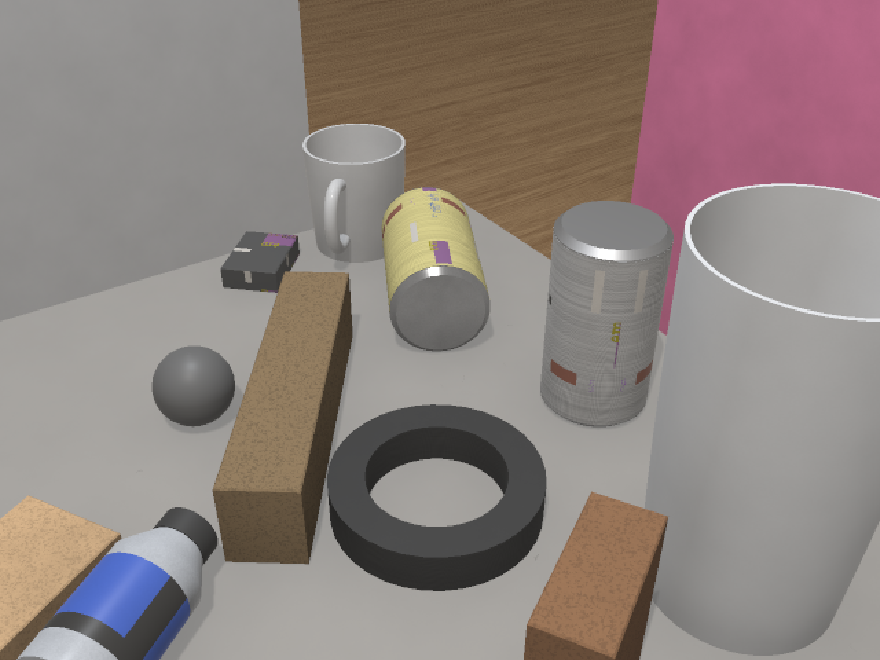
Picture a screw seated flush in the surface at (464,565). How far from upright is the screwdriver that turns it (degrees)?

90

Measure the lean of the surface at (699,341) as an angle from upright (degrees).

1

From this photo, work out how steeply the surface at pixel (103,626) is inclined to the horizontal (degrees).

23

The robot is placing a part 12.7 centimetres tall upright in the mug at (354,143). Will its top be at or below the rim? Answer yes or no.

no

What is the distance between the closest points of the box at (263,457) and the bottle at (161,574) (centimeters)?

0.5

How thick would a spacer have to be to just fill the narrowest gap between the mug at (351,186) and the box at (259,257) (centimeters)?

1.4

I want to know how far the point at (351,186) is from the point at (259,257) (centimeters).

8.7

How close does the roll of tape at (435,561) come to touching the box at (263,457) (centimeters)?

0.5

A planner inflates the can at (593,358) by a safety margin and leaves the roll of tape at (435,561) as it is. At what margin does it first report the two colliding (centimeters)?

4.6

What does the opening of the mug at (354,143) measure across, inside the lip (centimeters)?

7.2

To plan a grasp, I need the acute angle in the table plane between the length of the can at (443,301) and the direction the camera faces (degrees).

6

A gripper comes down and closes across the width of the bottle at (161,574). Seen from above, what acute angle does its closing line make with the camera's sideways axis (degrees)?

19

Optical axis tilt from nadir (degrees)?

56

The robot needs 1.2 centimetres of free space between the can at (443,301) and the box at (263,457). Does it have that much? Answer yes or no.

yes

